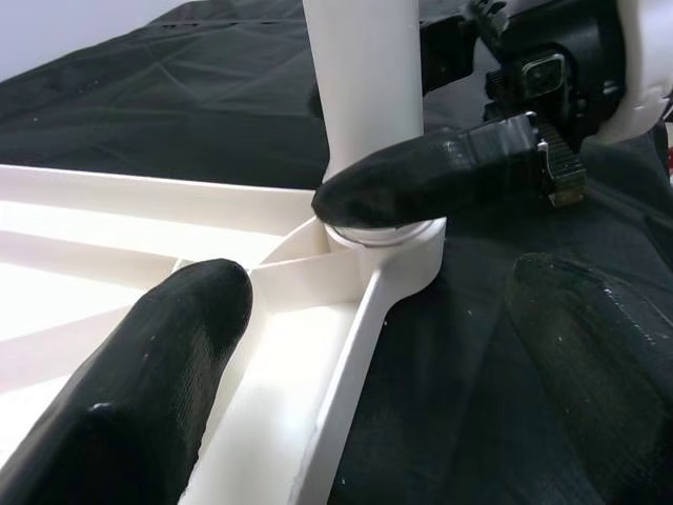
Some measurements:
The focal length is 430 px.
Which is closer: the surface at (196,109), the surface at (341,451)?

The surface at (341,451)

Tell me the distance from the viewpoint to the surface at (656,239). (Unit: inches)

7.5 inches

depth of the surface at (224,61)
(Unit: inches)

16.5 inches

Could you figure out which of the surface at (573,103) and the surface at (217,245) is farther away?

The surface at (217,245)

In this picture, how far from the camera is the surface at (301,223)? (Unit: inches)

8.0 inches

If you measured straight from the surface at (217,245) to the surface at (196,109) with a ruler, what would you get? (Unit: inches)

6.9 inches

